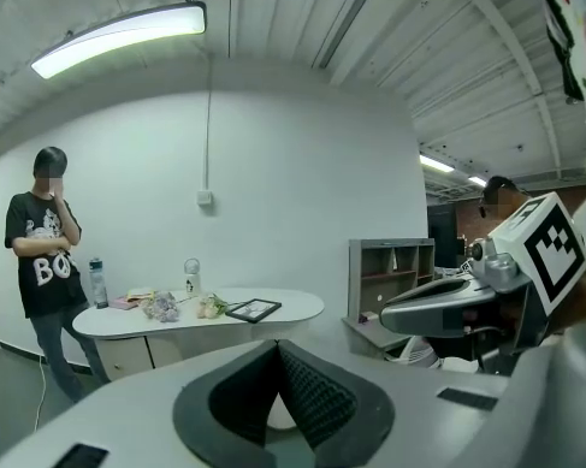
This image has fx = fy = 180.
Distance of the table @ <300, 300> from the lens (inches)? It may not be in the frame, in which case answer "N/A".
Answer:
32.0 inches
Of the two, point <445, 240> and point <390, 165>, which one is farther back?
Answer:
Point <445, 240>
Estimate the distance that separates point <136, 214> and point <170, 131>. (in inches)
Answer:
23.3 inches
